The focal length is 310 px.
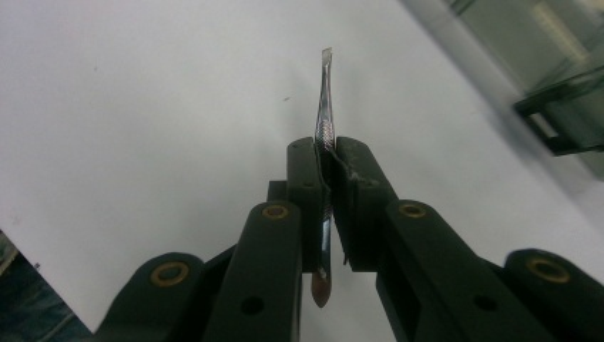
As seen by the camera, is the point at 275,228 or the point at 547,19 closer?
the point at 275,228

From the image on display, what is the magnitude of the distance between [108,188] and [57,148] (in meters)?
0.027

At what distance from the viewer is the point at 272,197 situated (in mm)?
89

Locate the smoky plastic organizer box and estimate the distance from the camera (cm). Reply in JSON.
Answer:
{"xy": [569, 107], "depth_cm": 10.7}

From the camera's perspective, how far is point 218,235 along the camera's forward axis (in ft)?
0.415

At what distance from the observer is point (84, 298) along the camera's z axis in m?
0.125

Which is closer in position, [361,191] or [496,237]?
[361,191]

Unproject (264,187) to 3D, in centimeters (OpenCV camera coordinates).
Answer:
(-1.5, 0.7, 12.7)

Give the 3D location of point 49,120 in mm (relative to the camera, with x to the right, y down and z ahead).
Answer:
(-103, -21, 126)

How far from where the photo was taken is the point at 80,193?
0.412 feet

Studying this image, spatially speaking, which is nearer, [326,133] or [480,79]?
[326,133]

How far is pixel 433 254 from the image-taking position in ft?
0.201

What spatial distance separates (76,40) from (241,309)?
0.449ft

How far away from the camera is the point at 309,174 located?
0.087 meters

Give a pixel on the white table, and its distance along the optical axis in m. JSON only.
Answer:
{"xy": [143, 107], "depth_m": 0.127}

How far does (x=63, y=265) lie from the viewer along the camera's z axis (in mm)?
125

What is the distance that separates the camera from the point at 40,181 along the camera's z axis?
125 millimetres

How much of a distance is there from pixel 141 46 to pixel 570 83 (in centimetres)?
16.0

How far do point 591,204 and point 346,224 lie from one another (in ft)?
0.395
